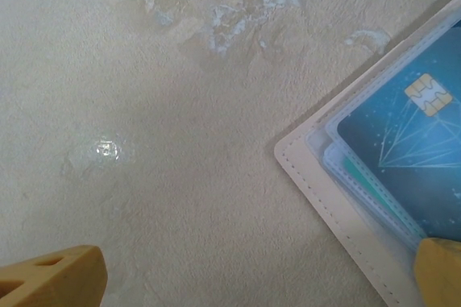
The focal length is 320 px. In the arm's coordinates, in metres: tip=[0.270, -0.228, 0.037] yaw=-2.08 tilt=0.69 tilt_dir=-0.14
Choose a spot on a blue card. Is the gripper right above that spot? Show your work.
Blue card: pixel (429, 138)
Going straight down, the gripper lands at: (274, 244)
Error right in the picture ≈ 0.053 m
Error up in the picture ≈ 0.035 m
Picture right, in the arm's axes = (cos(yaw), sin(yaw)) = (cos(-2.08), sin(-2.08)) = (-0.487, -0.873)
Picture up, in the arm's axes = (-sin(yaw), cos(yaw)) = (0.873, -0.487)
Move = error right · picture right + error up · picture up = 0.053 · (-0.487, -0.873) + 0.035 · (0.873, -0.487) = (0.005, -0.063) m
Goal = tip + move = (0.270, -0.228) + (0.005, -0.063) = (0.275, -0.291) m
Distance to move = √(0.005² + (-0.063)²) = 0.063 m
Lined up (within 0.02 m)? 0.063 ≥ 0.02, so no
